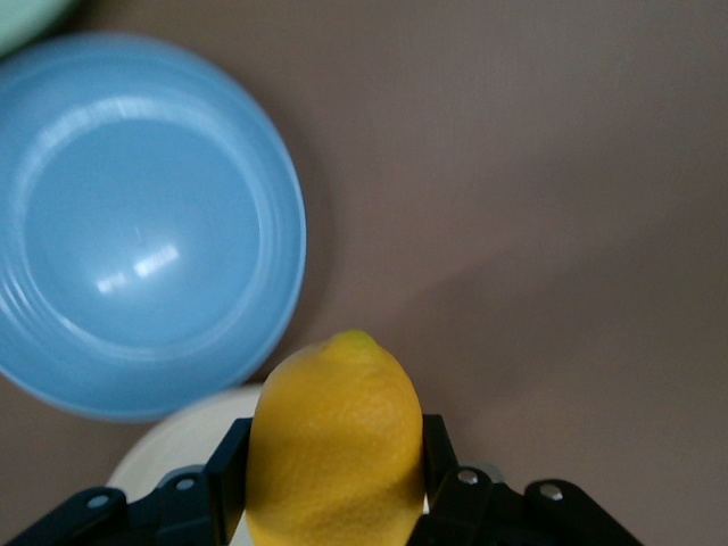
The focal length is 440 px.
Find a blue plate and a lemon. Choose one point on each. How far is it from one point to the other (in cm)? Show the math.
Blue plate: pixel (142, 228), depth ≈ 24.2 cm
Lemon: pixel (333, 439), depth ≈ 11.9 cm
Gap in the image plane ≈ 13.5 cm
Depth gap = 24.2 − 11.9 = 12.3 cm
Total distance = √(gap in the image plane² + depth gap²) = √(13.5² + 12.3²) = 18.3 cm
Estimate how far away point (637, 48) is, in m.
0.245
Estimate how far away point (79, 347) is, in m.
0.241
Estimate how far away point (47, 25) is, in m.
0.229
